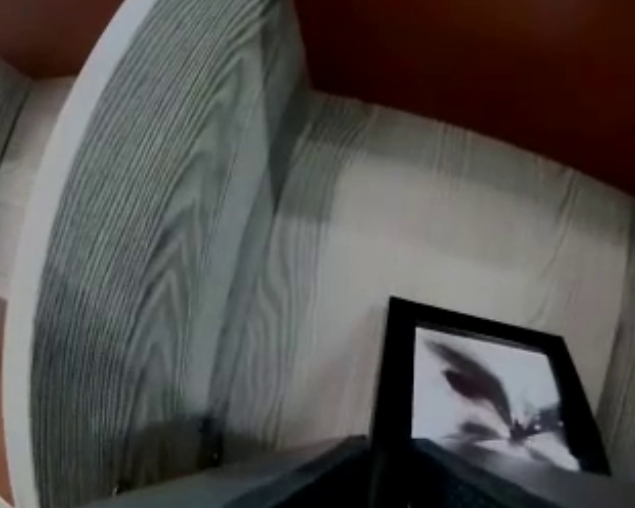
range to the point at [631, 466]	9.5cm
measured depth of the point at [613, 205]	15.7cm
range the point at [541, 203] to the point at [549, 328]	8.2cm
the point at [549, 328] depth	15.4cm
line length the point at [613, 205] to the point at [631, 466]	17.5cm
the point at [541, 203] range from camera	16.6cm
